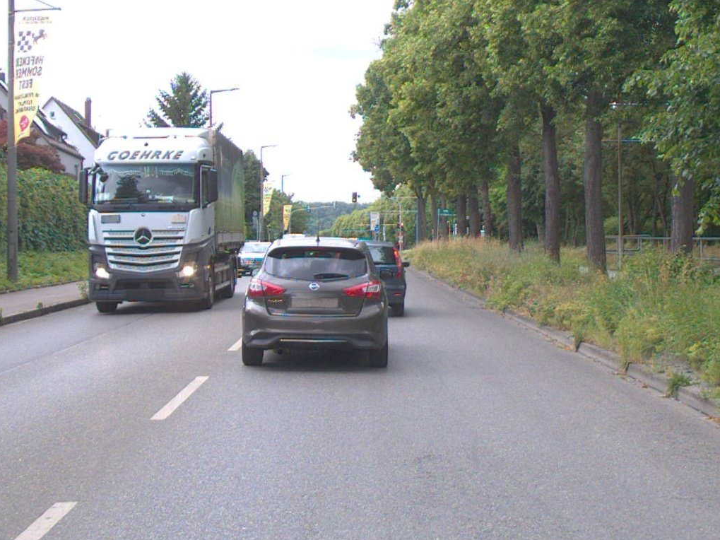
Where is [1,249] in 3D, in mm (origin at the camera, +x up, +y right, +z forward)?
(633, -11486, 36885)

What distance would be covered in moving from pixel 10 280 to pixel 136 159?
827 cm

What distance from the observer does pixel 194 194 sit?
82.8ft

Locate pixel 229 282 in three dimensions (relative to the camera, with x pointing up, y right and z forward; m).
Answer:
(-0.30, -3.32, 29.12)

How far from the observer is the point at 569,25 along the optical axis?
66.4 feet

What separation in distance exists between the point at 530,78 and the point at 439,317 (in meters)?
4.96

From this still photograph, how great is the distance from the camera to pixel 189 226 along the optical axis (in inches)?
979

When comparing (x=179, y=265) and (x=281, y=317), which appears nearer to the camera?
(x=281, y=317)

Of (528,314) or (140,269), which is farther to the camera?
(140,269)

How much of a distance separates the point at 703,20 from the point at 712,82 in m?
1.54

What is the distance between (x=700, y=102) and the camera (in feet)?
47.5

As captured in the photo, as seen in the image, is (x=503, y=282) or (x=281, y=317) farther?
(x=503, y=282)

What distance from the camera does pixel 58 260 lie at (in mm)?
41611

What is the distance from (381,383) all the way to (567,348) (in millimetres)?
5272

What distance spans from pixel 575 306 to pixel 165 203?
1022cm

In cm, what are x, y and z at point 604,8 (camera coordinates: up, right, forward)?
(436, 428, 1977)

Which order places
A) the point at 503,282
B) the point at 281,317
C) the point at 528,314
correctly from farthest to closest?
the point at 503,282 → the point at 528,314 → the point at 281,317

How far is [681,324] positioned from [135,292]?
588 inches

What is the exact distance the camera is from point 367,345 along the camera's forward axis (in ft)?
43.1

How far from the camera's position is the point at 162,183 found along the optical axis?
26308 millimetres

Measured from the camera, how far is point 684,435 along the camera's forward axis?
359 inches

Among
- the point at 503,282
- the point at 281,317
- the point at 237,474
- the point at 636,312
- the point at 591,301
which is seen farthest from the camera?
the point at 503,282

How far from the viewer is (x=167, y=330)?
1993 cm
